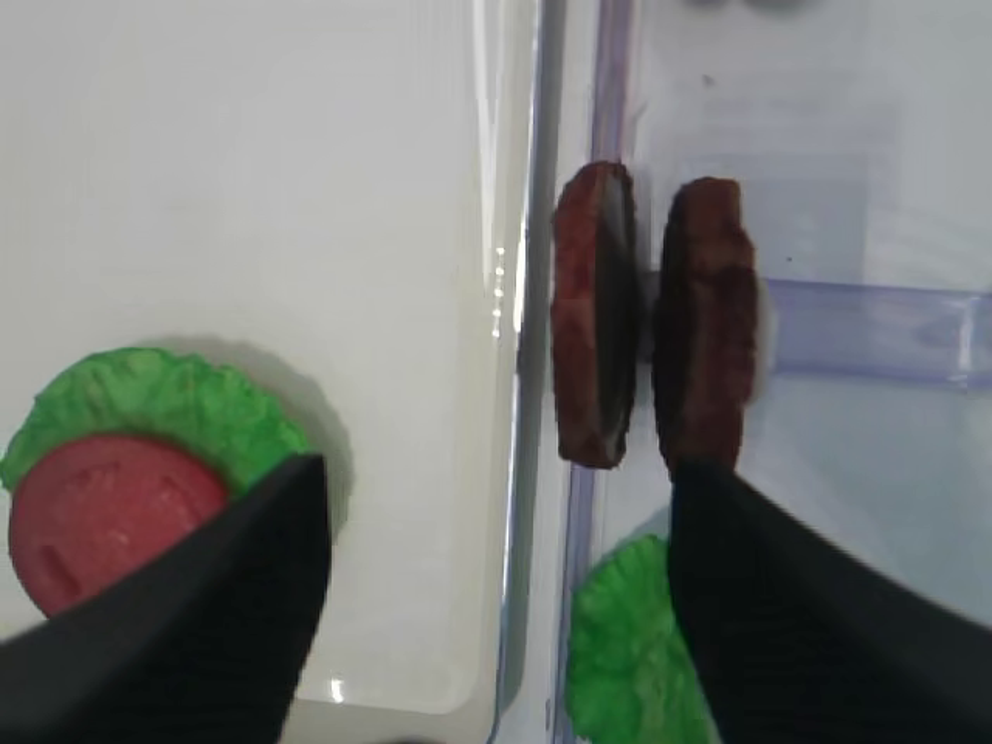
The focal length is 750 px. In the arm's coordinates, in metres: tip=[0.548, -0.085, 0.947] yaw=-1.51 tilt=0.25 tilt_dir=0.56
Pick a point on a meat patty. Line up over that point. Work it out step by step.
Meat patty: pixel (597, 290)
Going straight down, the gripper lands at: (548, 343)
Offset right in the picture ≈ 0.017 m
Offset up in the picture ≈ 0.028 m
Picture right, in the arm's axes = (cos(yaw), sin(yaw)) = (cos(-1.51), sin(-1.51)) = (0.061, -0.998)
Picture up, in the arm's axes = (-sin(yaw), cos(yaw)) = (0.998, 0.061)
Move = offset right × picture right + offset up × picture up = 0.017 × (0.061, -0.998) + 0.028 × (0.998, 0.061) = (0.029, -0.015) m
New position = tip + move = (0.548, -0.085) + (0.029, -0.015) = (0.577, -0.100) m
Length of the move = √(0.029² + (-0.015)²) = 0.033 m
Lined up already (within 0.02 m)? 0.033 ≥ 0.02, so no
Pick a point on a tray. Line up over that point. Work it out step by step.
Tray: pixel (214, 194)
Going straight down, the gripper lands at: (548, 343)
Offset right in the picture ≈ -0.126 m
Offset up in the picture ≈ 0.054 m
Picture right, in the arm's axes = (cos(yaw), sin(yaw)) = (cos(-1.51), sin(-1.51)) = (0.061, -0.998)
Picture up, in the arm's axes = (-sin(yaw), cos(yaw)) = (0.998, 0.061)
Move = offset right × picture right + offset up × picture up = -0.126 × (0.061, -0.998) + 0.054 × (0.998, 0.061) = (0.046, 0.129) m
New position = tip + move = (0.548, -0.085) + (0.046, 0.129) = (0.594, 0.044) m
Length of the move = √(0.046² + 0.129²) = 0.137 m
Lined up already (within 0.02 m)? 0.137 ≥ 0.02, so no
